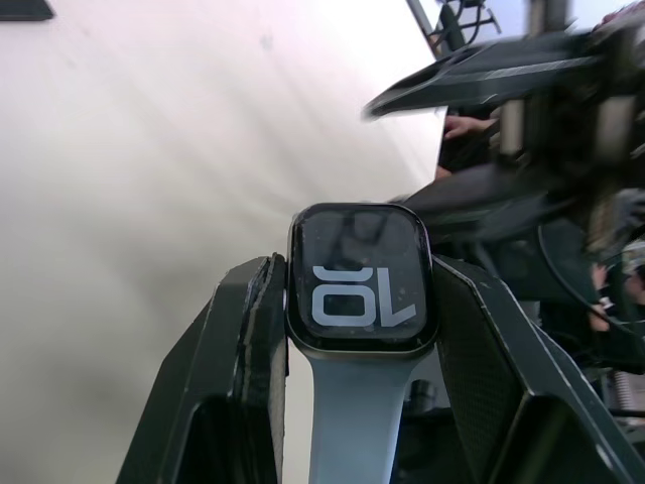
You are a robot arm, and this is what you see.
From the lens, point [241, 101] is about 21.0cm away.
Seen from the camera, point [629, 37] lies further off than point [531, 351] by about 4.6cm.
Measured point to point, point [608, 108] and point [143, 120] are 16.4cm apart.
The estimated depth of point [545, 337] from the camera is 6.5cm.
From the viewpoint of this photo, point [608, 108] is 11.5cm away.
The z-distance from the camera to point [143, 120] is 16.1cm.
